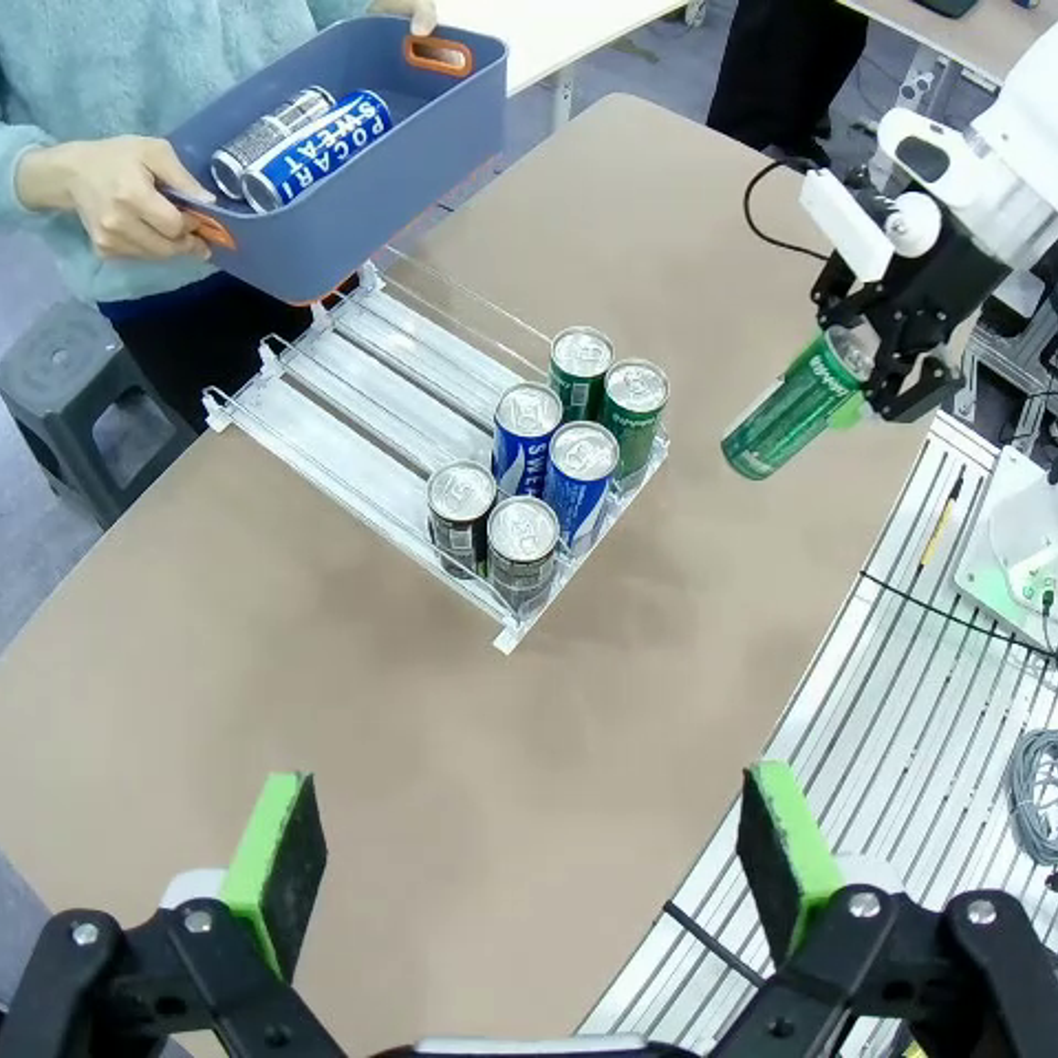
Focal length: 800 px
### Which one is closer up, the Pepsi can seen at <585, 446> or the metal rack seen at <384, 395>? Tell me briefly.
The Pepsi can, by the look of it.

